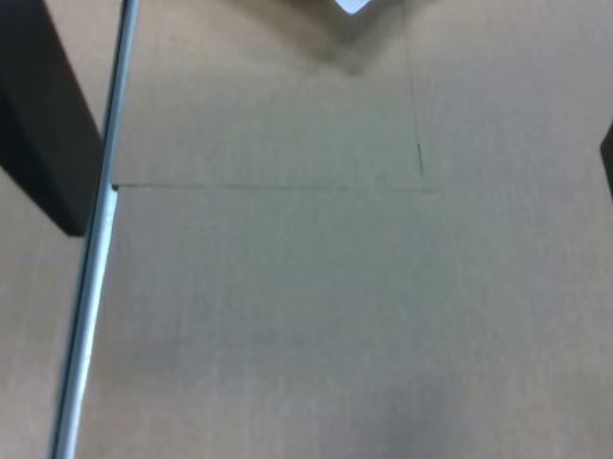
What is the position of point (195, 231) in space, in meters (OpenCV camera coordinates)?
(-0.024, 0.000, 0.163)

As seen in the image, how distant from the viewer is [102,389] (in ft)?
0.47

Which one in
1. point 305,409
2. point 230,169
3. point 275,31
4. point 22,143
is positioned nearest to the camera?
point 22,143

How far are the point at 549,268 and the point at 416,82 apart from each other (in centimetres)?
6.1

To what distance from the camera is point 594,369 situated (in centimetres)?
15.0

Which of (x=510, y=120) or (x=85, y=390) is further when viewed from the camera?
(x=510, y=120)

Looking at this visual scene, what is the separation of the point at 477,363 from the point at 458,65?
0.282ft

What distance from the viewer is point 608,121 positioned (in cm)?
18.8

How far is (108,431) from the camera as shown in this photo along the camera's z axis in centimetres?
13.8

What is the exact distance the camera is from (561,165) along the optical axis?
180 mm

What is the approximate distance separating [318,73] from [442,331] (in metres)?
0.08

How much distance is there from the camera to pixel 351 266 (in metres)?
0.16

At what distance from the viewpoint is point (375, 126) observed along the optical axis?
0.18 metres

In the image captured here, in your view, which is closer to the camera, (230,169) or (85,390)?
(85,390)

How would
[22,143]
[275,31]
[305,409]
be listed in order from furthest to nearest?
[275,31], [305,409], [22,143]

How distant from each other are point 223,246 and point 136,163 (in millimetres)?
31

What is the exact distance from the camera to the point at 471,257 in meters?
0.16

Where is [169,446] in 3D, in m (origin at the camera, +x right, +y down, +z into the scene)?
(-0.025, 0.040, 0.137)

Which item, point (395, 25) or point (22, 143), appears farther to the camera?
point (395, 25)

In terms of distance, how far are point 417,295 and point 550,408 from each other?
0.04 metres

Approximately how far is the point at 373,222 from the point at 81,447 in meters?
0.08

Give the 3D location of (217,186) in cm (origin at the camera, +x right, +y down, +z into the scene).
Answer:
(-2.1, -1.0, 17.0)

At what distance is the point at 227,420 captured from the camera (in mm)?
140
